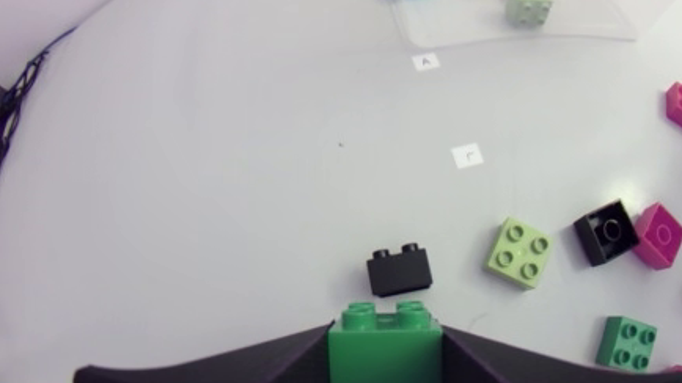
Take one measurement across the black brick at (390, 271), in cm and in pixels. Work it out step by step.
Physical span ≈ 3.1 cm
Endpoints: (370, 276), (428, 264)
Span in the image = sqrt((428 - 370)^2 + (276 - 264)^2) = 59 px
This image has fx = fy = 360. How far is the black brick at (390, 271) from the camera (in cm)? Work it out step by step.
Distance = focal length * physical span / span in the image = 360 * 3.1 / 59 = 18.9 cm
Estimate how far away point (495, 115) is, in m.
0.230
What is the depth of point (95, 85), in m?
0.292
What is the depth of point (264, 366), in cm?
6.0
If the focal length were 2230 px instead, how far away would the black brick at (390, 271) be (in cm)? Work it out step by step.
Distance = focal length * physical span / span in the image = 2230 * 3.1 / 59 = 117.2 cm
